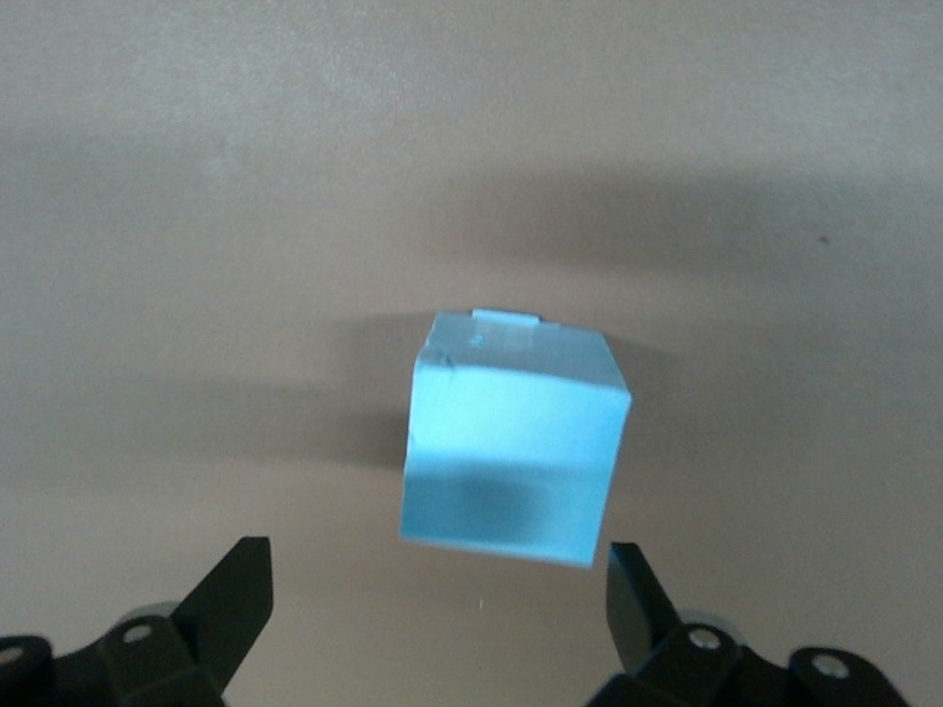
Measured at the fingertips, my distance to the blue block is 55 mm.
